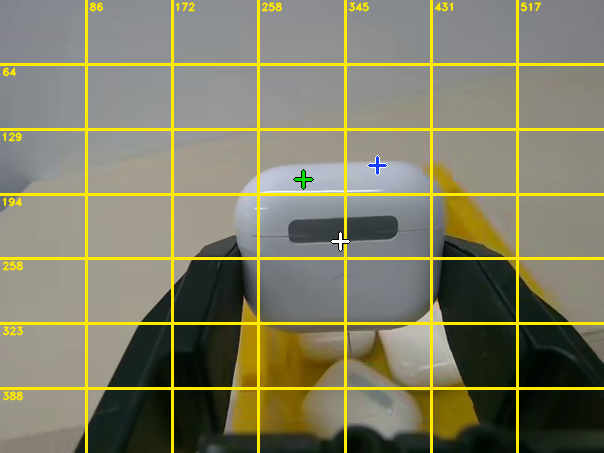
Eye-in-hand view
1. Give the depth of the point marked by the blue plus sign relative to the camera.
about 0.085 m
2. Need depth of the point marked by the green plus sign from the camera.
about 0.083 m
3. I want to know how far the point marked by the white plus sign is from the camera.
about 0.082 m
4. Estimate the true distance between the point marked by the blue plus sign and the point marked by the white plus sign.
about 0.019 m
